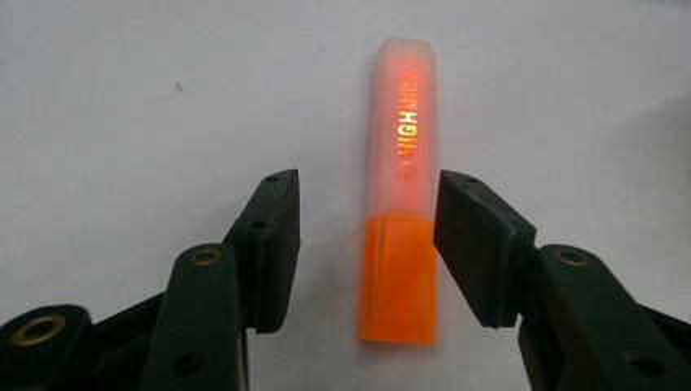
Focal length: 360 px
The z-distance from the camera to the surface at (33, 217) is 12.7 cm.
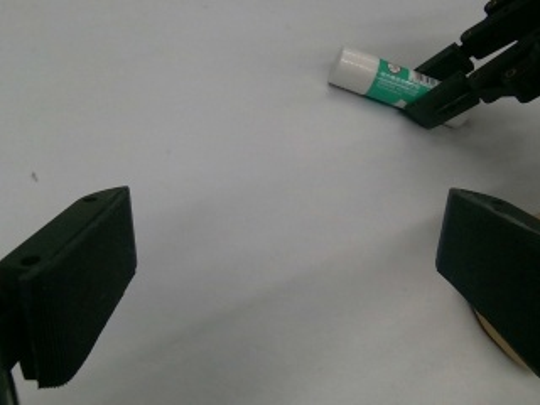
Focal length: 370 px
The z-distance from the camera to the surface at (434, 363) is 16.9 cm.
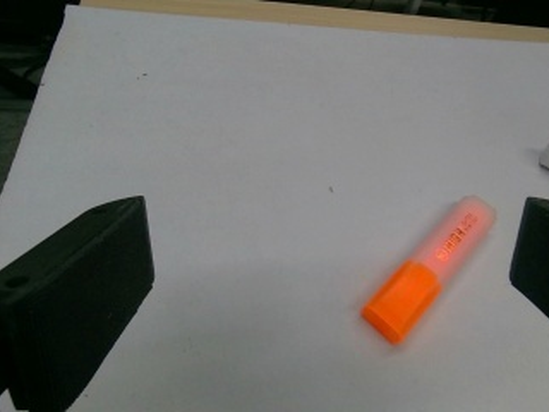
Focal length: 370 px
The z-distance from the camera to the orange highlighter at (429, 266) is 19.6 cm.
